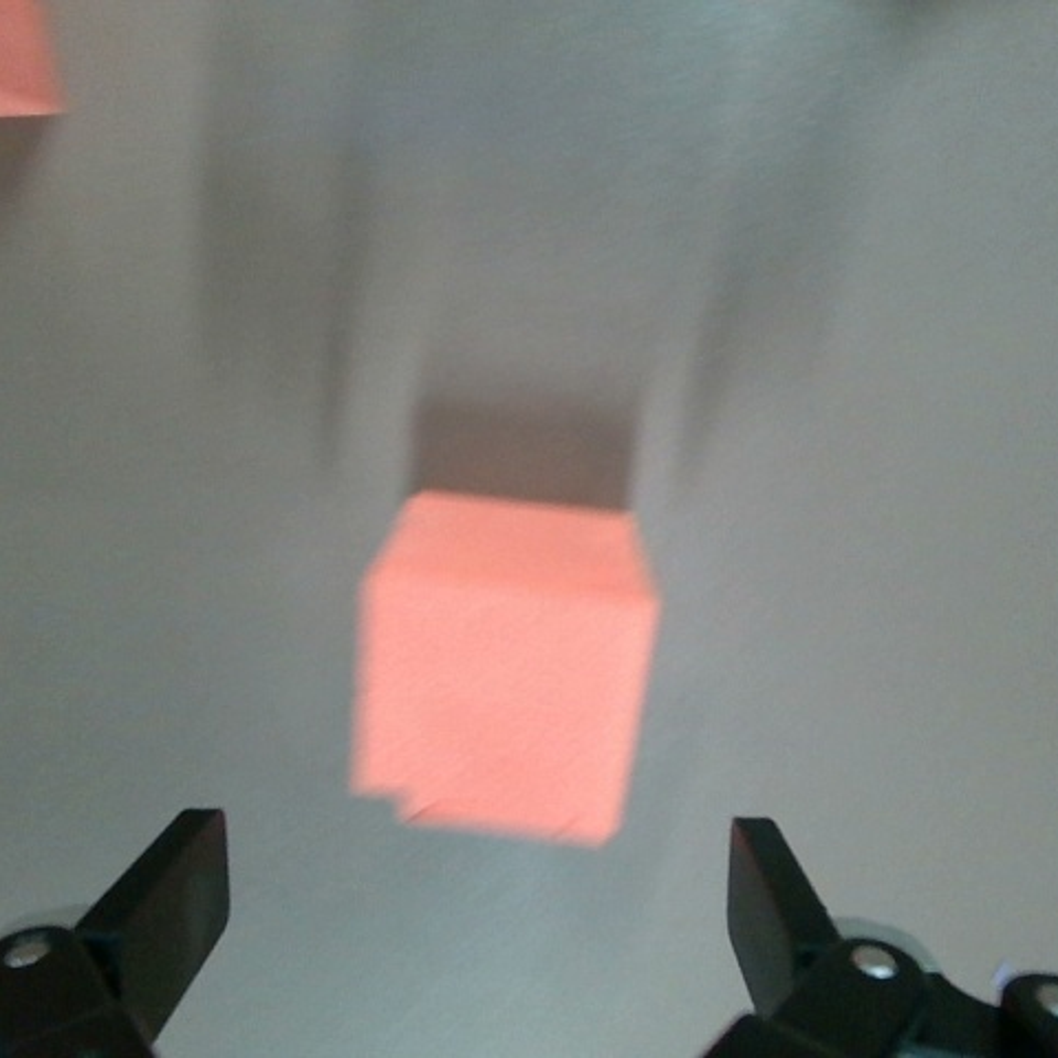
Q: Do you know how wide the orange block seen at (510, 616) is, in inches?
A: 2.4
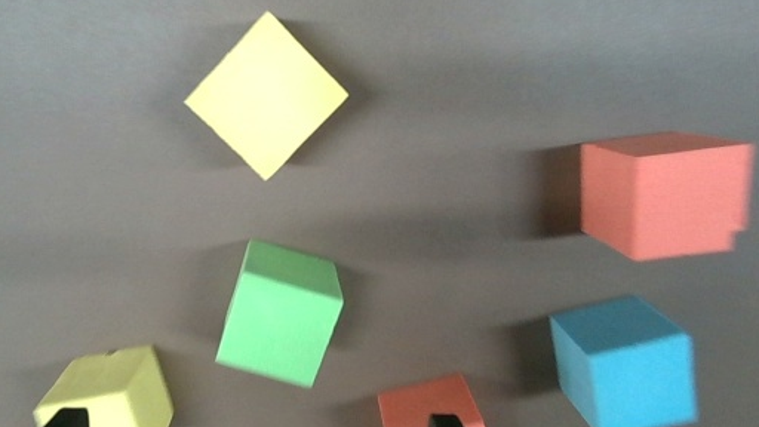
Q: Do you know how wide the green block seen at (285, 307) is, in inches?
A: 2.4
